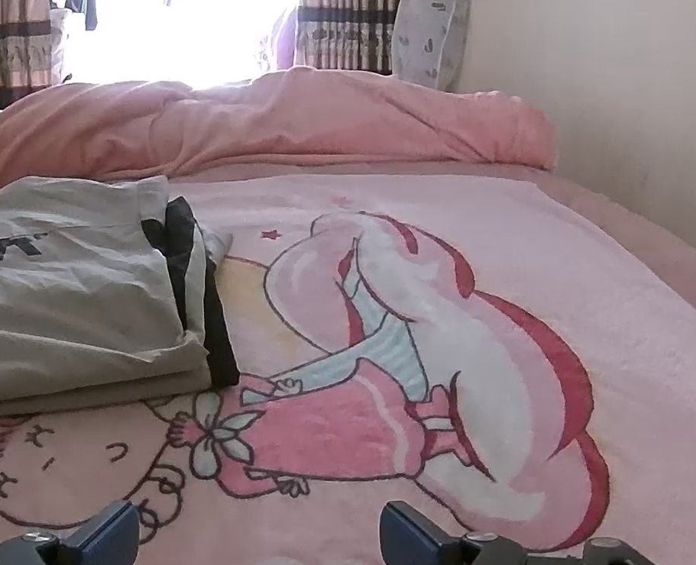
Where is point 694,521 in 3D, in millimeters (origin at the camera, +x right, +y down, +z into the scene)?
(225, 135, 289)

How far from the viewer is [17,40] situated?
213.3 cm

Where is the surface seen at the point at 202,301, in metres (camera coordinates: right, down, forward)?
(-0.106, 0.013, 0.411)

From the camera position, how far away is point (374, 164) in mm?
1061

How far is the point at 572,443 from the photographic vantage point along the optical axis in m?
0.35

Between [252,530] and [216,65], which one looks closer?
[252,530]

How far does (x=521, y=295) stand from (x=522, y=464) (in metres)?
0.25

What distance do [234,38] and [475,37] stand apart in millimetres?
1486

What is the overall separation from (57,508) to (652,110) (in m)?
1.75

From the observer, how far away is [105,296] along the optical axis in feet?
1.31

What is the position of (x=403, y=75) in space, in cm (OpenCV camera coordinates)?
(29.2, -102.3, 268.4)

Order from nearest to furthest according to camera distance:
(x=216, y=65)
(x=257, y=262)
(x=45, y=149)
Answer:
(x=257, y=262)
(x=45, y=149)
(x=216, y=65)

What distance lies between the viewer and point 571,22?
1.79m

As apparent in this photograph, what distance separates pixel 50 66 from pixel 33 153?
181.1cm

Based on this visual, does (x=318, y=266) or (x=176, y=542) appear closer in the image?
(x=176, y=542)

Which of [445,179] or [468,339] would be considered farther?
[445,179]

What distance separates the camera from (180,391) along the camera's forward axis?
36.7 cm

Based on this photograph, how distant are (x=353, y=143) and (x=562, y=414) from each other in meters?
0.79

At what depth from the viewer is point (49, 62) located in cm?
226.2

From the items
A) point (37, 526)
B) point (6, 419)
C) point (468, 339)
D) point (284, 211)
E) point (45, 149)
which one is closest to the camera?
point (37, 526)

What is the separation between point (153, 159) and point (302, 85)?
0.36 metres

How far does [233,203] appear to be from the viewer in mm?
746

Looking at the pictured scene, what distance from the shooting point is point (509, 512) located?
0.964 ft
